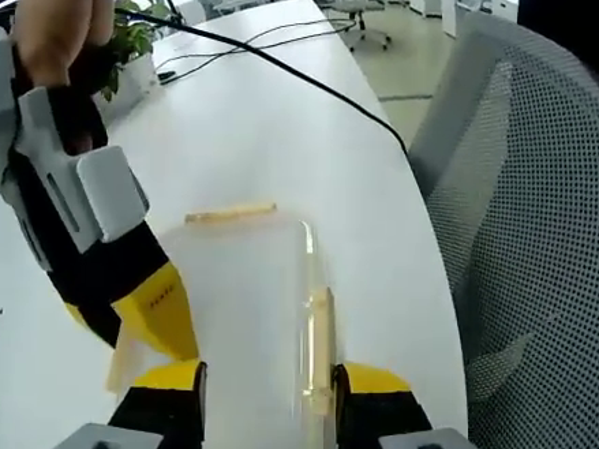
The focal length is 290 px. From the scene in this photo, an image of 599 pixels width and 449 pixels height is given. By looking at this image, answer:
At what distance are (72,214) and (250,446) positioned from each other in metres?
0.170

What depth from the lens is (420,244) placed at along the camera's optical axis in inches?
8.67

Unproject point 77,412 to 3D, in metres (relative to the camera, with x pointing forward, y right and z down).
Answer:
(0.161, -0.198, 0.173)

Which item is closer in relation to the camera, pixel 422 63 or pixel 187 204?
pixel 187 204

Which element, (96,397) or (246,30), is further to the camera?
(246,30)

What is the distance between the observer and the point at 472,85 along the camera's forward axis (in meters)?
0.193

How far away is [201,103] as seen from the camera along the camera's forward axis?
47.9 centimetres

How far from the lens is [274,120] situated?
1.240 ft

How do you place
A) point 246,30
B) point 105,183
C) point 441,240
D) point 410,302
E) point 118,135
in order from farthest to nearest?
1. point 246,30
2. point 118,135
3. point 441,240
4. point 410,302
5. point 105,183

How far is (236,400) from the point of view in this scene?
16.8cm

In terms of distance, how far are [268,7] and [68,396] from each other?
1672mm

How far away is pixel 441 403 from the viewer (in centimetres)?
14.3

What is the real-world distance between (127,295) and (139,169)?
352mm

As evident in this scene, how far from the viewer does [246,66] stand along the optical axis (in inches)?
22.16

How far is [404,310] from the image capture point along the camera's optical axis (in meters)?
0.190

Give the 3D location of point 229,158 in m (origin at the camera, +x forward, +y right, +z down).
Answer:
(0.340, -0.084, -0.080)

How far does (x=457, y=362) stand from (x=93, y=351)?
30.6 cm
